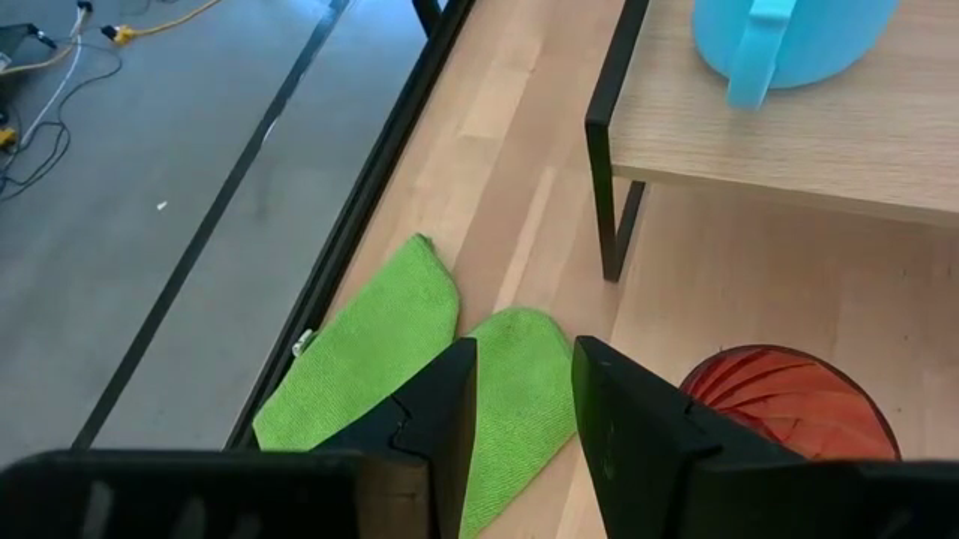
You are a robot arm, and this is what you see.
**Suppose the light-blue mug were carried across to the other side of the gripper. Would the gripper then be to the left of it, as the camera sees it?
(a) yes
(b) no**
b

**If the light-blue mug is the target, is a rightward correction in the camera view the wrong move?
(a) yes
(b) no**
b

